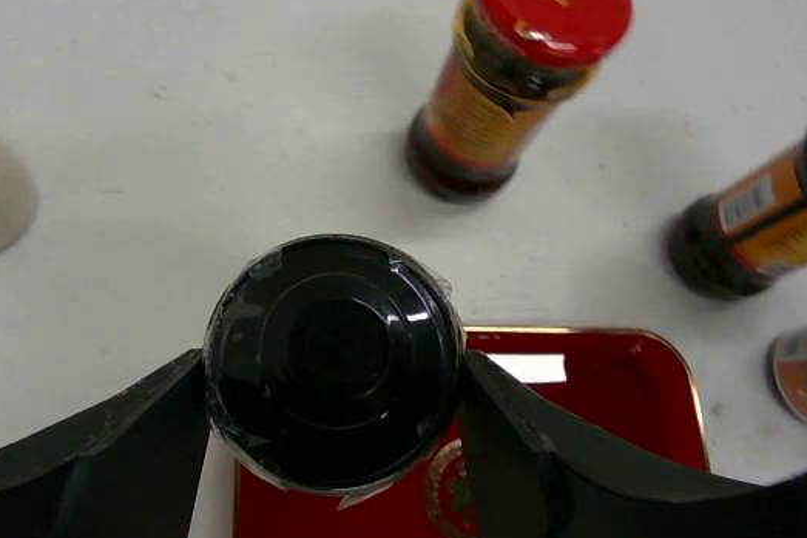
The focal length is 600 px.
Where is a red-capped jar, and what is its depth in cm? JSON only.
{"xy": [543, 11], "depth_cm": 22.9}
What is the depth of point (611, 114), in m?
0.393
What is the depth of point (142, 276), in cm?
31.1
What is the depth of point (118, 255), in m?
0.312
